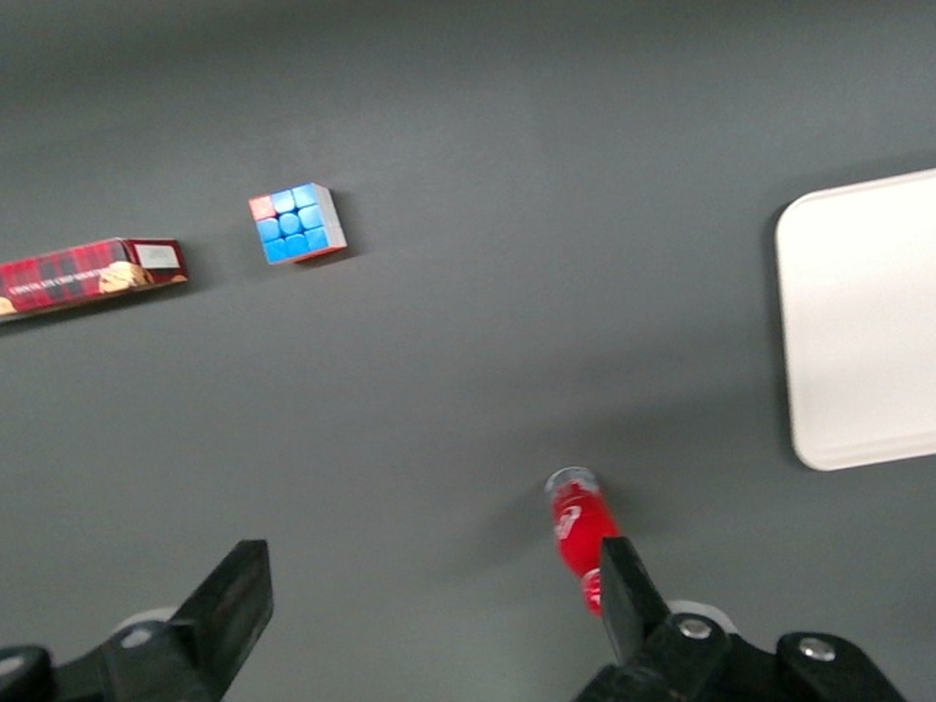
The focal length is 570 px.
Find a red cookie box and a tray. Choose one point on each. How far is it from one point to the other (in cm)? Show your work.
Red cookie box: pixel (88, 275), depth: about 45.8 cm
Tray: pixel (862, 323), depth: about 53.0 cm
Difference across the image: about 68.0 cm
Depth difference = 53.0 - 45.8 = 7.2 cm
Straight-line distance = sqrt(difference across the image^2 + depth difference^2) = sqrt(68.0^2 + 7.2^2) = 68.4 cm
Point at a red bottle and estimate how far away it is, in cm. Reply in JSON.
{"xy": [579, 525], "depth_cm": 46.7}
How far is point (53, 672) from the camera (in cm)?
10.2
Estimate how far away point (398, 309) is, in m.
0.541
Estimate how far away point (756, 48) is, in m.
0.491
